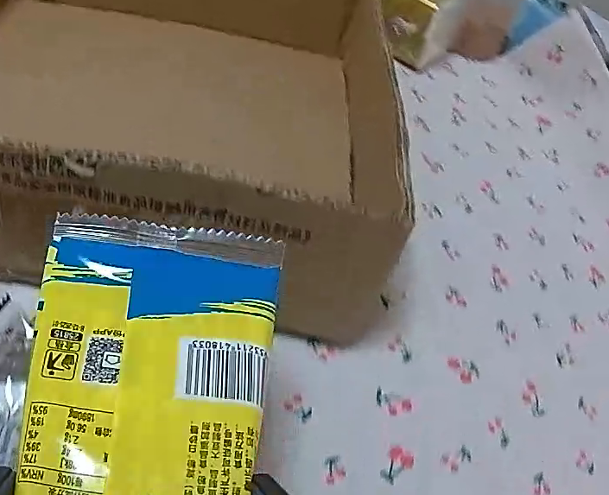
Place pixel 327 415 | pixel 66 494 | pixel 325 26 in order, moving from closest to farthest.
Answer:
pixel 66 494 < pixel 327 415 < pixel 325 26

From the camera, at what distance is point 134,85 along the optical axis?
1.189 ft

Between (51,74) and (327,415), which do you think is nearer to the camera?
(327,415)

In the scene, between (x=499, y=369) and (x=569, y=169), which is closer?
(x=499, y=369)

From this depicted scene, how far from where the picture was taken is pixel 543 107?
496 millimetres

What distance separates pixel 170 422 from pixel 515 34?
0.51 metres

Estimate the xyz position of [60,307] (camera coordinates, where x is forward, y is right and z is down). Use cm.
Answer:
(14.7, -5.9, 1.4)

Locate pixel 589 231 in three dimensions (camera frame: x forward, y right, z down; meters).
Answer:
(0.417, 0.200, -0.017)

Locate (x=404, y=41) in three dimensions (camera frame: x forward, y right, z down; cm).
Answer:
(47.7, 8.3, -15.8)

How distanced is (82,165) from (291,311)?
0.10 m

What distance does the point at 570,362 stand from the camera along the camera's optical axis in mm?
326

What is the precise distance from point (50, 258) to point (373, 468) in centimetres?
16.0

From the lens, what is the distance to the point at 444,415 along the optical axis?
27.9 cm

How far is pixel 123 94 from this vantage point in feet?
1.16

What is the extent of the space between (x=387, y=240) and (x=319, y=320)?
0.175ft

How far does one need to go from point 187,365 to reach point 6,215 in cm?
12.7

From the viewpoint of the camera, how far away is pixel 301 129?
37.1 centimetres

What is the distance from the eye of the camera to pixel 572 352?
1.085 ft

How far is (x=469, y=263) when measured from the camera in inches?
13.86

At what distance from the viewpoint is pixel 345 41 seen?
43.5 cm

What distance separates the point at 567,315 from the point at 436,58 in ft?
0.84

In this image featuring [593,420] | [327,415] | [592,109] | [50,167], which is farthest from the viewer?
[592,109]

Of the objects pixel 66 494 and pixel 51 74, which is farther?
pixel 51 74
